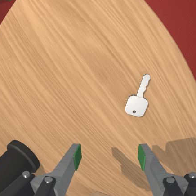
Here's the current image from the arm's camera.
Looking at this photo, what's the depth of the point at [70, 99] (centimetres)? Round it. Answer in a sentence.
The distance between the lens and the point at [70, 99] is 16cm.
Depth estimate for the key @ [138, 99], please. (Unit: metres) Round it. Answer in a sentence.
The key @ [138, 99] is at a depth of 0.14m.
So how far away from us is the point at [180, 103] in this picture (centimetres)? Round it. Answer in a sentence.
Relative to the camera, the point at [180, 103] sits at a depth of 13cm.
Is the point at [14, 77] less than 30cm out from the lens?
yes
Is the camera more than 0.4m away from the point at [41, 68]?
no
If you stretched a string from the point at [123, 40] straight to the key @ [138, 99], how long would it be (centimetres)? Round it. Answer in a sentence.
The real-world distance between the point at [123, 40] and the key @ [138, 99] is approximately 7cm.
